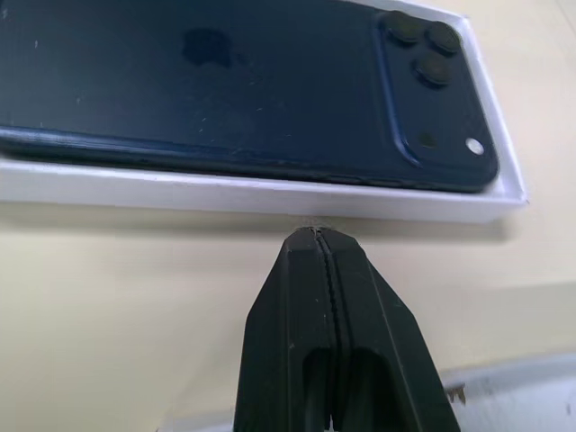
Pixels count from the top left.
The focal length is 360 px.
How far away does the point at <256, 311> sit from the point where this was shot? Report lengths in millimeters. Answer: 67 mm from the camera.
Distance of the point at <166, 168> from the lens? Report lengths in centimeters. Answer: Somewhere near 9.8 cm.
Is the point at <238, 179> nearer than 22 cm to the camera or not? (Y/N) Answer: Y
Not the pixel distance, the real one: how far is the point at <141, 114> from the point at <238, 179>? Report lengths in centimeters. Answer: roughly 3.1 cm
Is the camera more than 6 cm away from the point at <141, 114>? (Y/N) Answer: Y
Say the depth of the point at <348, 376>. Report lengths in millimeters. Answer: It's about 58 mm away.
